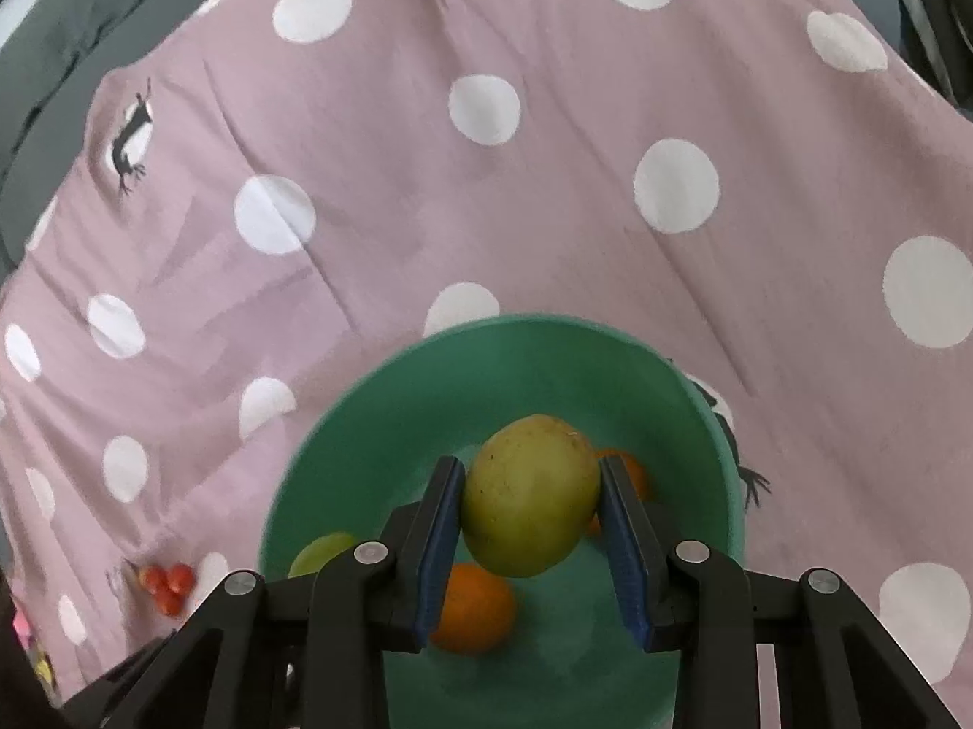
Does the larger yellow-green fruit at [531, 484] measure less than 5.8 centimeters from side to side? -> yes
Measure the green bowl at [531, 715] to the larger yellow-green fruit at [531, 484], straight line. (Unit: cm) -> 13.7 centimeters
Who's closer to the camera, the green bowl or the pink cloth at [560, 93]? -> the green bowl
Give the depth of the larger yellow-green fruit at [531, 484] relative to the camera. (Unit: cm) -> 9.7 centimeters
